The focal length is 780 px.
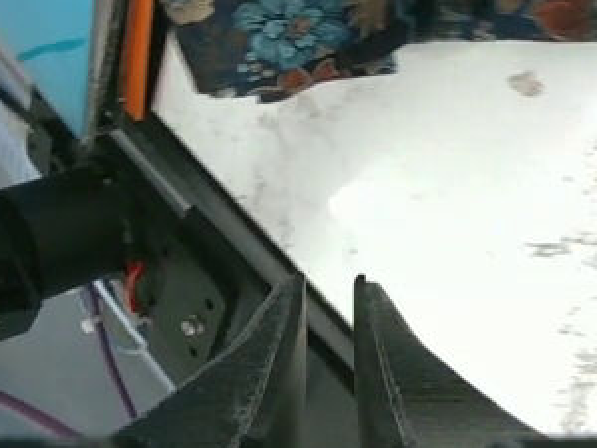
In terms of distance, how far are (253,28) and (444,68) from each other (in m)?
0.076

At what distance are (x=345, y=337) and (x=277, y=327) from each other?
0.232 m

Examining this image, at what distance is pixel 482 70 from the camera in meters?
0.249

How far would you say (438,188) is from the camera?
278mm

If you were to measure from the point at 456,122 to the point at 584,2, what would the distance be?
0.065 meters

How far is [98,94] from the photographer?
382 mm

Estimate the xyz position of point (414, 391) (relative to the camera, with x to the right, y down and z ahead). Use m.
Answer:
(0.014, 0.019, 0.091)

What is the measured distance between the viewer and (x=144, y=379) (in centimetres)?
49.6

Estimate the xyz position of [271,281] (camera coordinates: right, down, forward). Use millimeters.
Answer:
(-12, 27, 375)

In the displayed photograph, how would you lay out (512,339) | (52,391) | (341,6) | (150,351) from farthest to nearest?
(52,391)
(150,351)
(512,339)
(341,6)

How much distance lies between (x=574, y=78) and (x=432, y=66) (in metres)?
0.053

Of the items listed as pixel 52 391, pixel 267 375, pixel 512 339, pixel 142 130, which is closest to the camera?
pixel 267 375

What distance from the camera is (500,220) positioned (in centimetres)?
26.1

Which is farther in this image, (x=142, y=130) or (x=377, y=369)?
(x=142, y=130)

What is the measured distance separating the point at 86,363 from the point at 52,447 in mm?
547

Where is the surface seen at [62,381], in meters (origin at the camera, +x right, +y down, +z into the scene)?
(-0.177, 0.118, 0.602)

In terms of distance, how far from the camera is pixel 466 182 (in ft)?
0.878

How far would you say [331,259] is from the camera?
33.5 centimetres

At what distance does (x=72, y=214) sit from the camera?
0.404m

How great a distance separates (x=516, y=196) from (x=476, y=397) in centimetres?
17.5

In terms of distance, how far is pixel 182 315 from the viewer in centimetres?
41.8

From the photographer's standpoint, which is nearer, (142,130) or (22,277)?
(22,277)

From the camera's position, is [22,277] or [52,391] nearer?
[22,277]
